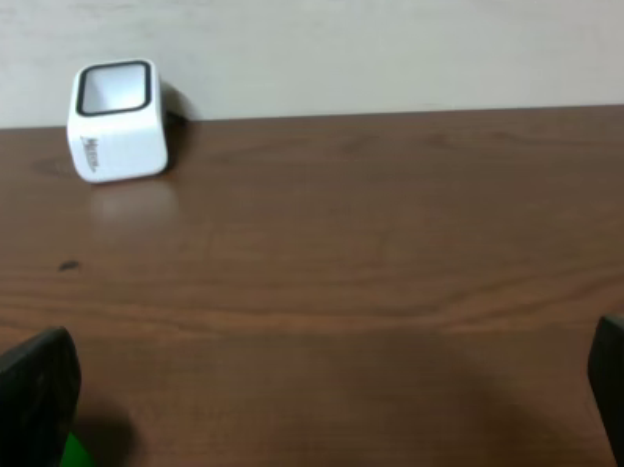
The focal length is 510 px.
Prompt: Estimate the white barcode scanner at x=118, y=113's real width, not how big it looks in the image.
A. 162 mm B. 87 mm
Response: B.

